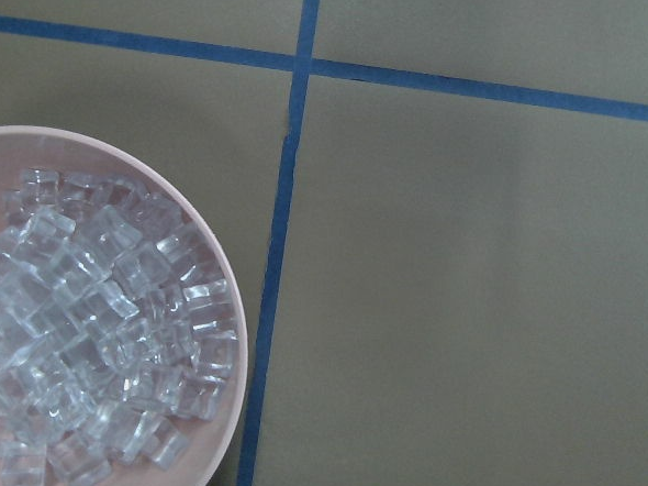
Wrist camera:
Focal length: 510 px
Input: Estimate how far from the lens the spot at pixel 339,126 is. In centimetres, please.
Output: 31.7 cm
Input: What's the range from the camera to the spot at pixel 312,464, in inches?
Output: 12.8 in
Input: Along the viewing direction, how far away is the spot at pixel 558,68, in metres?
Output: 0.314 m
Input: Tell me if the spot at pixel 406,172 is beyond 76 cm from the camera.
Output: Nope
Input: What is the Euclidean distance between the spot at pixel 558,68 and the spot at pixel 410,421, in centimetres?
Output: 24.1 cm
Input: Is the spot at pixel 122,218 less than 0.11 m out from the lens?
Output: Nope
